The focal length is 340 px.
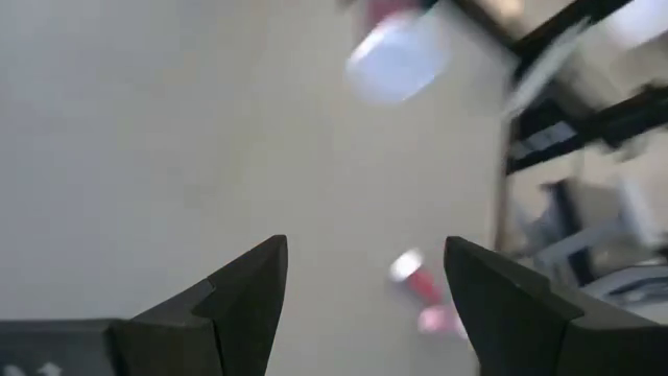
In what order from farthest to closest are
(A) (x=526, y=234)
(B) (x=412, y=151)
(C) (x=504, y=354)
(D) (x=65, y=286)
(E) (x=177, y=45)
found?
(A) (x=526, y=234) > (B) (x=412, y=151) > (E) (x=177, y=45) > (D) (x=65, y=286) > (C) (x=504, y=354)

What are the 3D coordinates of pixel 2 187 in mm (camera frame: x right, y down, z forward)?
(-203, -2, 203)

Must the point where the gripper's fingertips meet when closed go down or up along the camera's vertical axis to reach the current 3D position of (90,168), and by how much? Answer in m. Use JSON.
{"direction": "up", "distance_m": 0.034}

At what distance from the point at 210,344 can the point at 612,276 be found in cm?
142.8

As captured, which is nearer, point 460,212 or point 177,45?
point 177,45

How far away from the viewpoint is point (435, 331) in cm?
32.3

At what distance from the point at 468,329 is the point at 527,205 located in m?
1.903

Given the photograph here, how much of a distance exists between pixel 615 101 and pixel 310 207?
2.313 feet

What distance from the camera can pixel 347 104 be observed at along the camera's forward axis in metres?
0.354

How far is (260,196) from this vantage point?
280 millimetres

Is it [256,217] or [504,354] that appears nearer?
[504,354]

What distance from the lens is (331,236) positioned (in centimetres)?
30.0

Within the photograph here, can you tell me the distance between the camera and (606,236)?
1105 millimetres

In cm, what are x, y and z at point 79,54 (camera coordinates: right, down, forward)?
(-18.9, -10.0, 24.6)

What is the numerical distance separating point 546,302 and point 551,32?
0.565 metres

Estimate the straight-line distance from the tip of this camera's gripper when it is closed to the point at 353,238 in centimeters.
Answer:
20.2

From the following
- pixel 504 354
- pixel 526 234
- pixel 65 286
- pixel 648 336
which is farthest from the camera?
pixel 526 234

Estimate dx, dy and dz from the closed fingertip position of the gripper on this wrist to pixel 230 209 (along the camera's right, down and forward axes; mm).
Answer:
(-94, -5, 155)

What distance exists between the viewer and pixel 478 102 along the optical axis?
18.58 inches

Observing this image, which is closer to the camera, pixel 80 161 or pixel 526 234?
pixel 80 161

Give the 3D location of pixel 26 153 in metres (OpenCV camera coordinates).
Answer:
(-0.198, -0.024, 0.213)

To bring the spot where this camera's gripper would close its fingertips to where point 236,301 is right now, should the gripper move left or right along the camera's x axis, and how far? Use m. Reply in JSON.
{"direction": "left", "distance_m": 0.030}

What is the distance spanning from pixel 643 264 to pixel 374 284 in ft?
3.997

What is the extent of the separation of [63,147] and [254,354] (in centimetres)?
23.0

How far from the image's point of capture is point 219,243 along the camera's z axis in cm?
25.4

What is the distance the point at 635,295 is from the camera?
1.181 m

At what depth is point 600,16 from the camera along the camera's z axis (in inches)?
17.77
